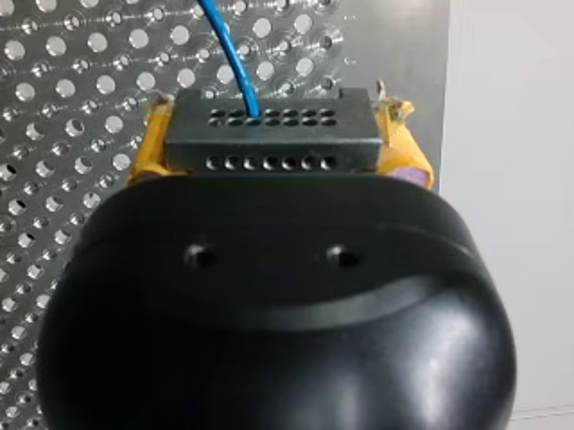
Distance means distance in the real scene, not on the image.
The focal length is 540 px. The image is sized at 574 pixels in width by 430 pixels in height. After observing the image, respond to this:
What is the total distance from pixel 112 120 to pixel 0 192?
0.247 ft

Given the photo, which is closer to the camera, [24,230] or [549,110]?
[24,230]

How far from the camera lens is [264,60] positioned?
0.274 metres

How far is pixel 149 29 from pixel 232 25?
4.1 centimetres

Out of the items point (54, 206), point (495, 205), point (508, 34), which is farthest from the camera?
point (495, 205)

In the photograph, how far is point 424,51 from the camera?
0.281 m

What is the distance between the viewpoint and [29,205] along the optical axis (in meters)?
0.289

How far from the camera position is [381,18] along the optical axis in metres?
0.273

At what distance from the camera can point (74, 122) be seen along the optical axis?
0.904ft

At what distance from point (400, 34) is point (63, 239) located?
8.40 inches

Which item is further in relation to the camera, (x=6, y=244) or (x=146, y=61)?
(x=6, y=244)

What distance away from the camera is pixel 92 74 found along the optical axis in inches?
10.53

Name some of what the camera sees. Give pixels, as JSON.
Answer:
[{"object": "grey connector", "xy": [268, 135]}, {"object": "blue cable", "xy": [232, 54]}]

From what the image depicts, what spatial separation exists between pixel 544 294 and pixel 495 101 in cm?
19.2

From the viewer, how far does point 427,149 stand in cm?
30.1

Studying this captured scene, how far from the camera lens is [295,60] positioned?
10.86 inches

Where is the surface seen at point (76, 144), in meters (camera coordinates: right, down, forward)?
(-0.112, -0.038, 0.279)

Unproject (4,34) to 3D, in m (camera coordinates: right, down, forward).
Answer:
(-0.138, -0.088, 0.256)
